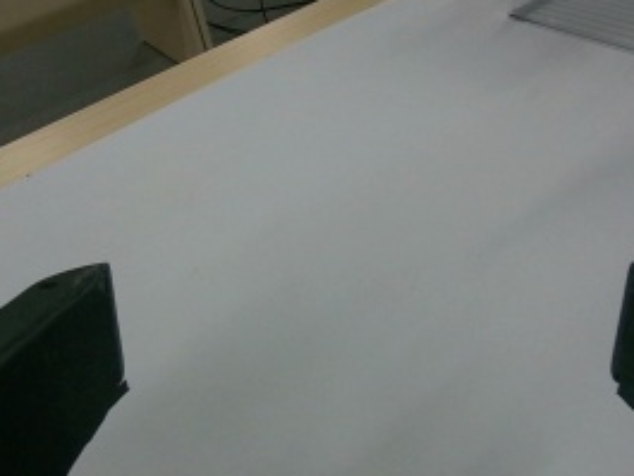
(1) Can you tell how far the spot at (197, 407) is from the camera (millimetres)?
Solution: About 215 mm from the camera.
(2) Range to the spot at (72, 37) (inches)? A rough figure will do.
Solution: Approximately 85 in.
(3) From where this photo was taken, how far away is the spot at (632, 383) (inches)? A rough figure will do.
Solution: 3 in from the camera.
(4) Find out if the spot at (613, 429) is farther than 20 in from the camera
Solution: no
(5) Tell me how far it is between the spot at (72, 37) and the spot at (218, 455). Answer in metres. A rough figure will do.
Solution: Close to 2.37 m.
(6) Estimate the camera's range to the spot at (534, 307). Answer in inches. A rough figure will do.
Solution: Its depth is about 9 in.
